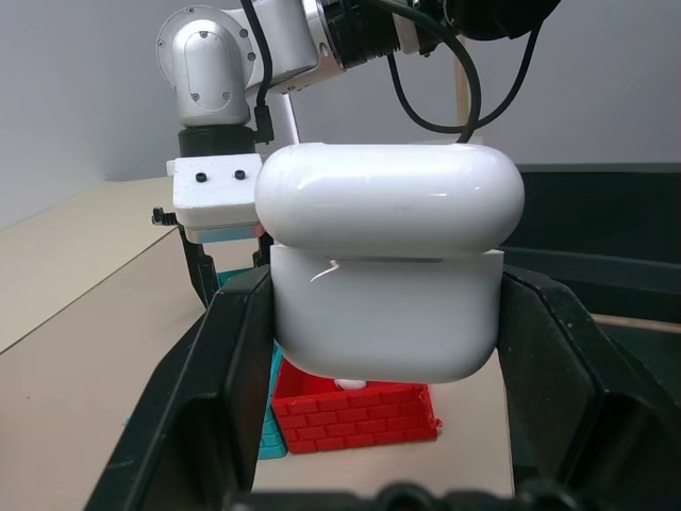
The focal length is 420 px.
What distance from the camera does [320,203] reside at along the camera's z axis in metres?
0.074

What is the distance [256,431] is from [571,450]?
5.3 cm

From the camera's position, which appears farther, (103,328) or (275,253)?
(103,328)

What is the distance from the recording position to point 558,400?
6.6 cm

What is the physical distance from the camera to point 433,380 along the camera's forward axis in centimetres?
9.0

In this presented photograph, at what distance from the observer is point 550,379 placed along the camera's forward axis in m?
0.069

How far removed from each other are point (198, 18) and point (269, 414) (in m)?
0.227

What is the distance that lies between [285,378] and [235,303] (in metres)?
0.144

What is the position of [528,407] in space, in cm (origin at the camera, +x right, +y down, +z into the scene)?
(3.5, 2.8, 7.6)

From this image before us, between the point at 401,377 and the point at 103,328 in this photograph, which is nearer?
the point at 401,377

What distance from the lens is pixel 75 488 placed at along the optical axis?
0.201m

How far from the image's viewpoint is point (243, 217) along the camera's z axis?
0.211 m

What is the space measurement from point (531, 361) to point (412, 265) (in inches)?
1.12

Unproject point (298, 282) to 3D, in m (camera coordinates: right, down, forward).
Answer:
(-0.009, 0.006, 0.089)

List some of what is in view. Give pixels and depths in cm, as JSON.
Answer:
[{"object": "white case", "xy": [388, 272], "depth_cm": 8.7}]

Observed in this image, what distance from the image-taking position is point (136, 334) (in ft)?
1.051

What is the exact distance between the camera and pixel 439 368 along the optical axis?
0.087 meters
